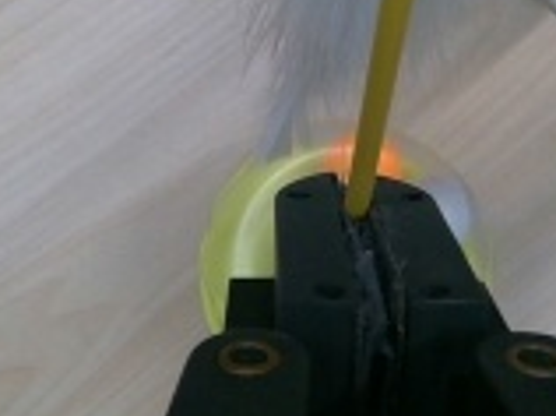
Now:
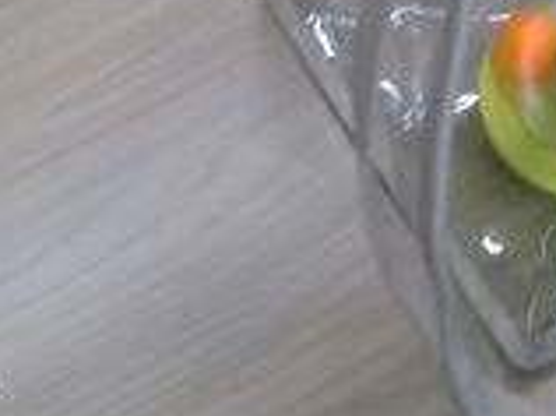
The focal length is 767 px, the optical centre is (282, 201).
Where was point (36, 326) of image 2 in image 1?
[83, 15]
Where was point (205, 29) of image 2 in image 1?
out of view
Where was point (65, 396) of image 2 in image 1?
[122, 73]
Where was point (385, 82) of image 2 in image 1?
out of view
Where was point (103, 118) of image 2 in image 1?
out of view
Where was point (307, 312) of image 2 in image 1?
out of view
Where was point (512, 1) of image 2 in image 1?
out of view
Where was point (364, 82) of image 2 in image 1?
out of view
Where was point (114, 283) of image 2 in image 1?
out of view
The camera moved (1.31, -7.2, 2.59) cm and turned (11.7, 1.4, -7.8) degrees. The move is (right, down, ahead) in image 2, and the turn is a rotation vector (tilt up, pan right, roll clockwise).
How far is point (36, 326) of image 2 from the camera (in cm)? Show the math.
Match in image 1: (83, 15)
Lens distortion: small
Corrected for the turn = (83, 15) rotated by (-11.7, -1.4, 7.8) degrees = (85, 148)
Disparity in y = 148 − 326 = -178 px
Pixels from centre = 148 − 201 = -53 px
Depth = (focal length × move down − pixels from centre × move ahead) / disparity = (767 × (-7.2) − (-53) × 2.59) / (-178) = (-5522.4 − (-137.27)) / (-178) = -5385.13 / (-178) = 30.3 cm
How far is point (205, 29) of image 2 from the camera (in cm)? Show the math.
Match in image 1: out of view, so can't triangulate
Depth ≈ 34.6 cm
